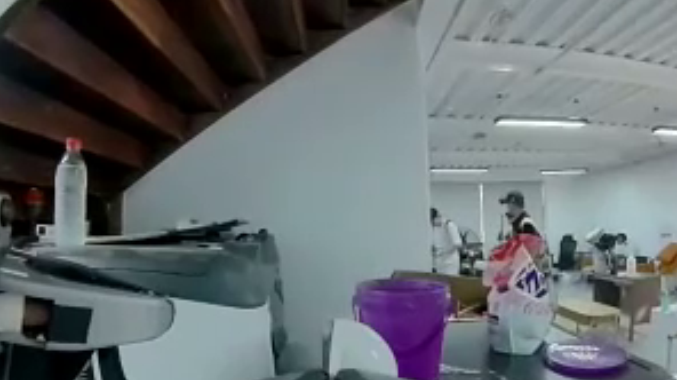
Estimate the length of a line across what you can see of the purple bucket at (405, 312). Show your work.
Physical size ≈ 14.1 cm
Opposite edges: (357, 318), (442, 334)
Size in pixels = sqrt((442 - 357)^2 + (334 - 318)^2) = 86 px
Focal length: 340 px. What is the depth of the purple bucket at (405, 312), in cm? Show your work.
Depth = focal length * physical size / size in pixels = 340 * 14.1 / 86 = 55.7 cm
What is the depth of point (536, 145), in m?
4.11
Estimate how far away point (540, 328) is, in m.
0.63
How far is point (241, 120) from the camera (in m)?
1.81
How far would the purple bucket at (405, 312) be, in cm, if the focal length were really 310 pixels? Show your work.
Depth = focal length * physical size / size in pixels = 310 * 14.1 / 86 = 50.8 cm
